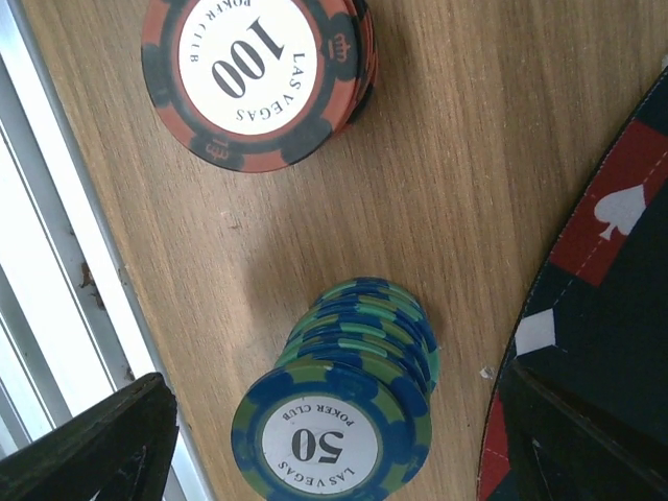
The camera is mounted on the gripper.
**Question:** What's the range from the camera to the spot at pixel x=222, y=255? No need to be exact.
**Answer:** 13cm.

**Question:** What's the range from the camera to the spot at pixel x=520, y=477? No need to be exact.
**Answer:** 9cm.

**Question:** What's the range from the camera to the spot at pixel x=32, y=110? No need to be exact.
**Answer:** 12cm.

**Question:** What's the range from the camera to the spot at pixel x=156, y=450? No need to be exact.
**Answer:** 9cm.

